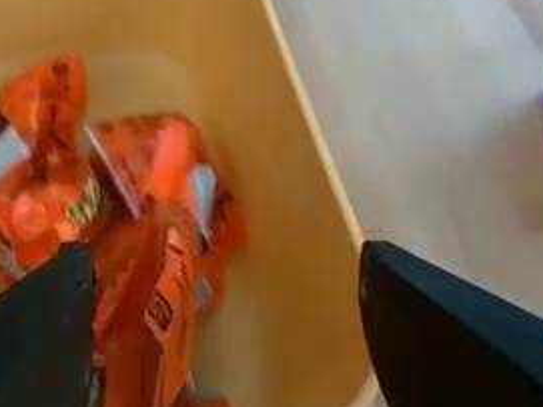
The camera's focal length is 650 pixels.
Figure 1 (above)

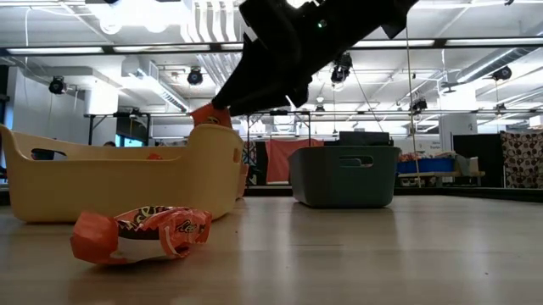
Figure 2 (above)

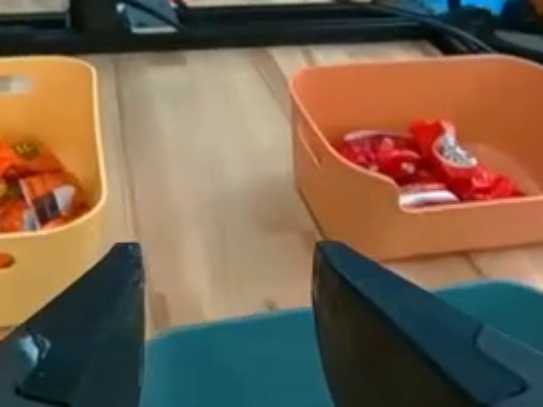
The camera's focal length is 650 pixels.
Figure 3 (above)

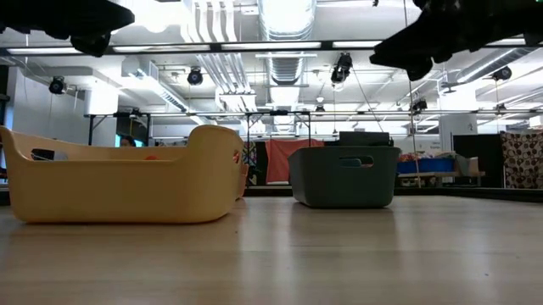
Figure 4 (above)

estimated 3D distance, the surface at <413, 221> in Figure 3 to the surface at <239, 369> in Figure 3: 16 cm
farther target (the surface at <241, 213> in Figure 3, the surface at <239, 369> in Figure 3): the surface at <241, 213> in Figure 3
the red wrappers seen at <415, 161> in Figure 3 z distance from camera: 48 cm
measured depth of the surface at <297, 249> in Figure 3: 44 cm
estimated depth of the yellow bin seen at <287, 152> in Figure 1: 19 cm
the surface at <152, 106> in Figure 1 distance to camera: 27 cm
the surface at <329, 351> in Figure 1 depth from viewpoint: 17 cm
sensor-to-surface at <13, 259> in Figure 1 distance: 19 cm
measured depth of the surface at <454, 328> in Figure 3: 8 cm
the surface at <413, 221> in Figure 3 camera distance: 40 cm
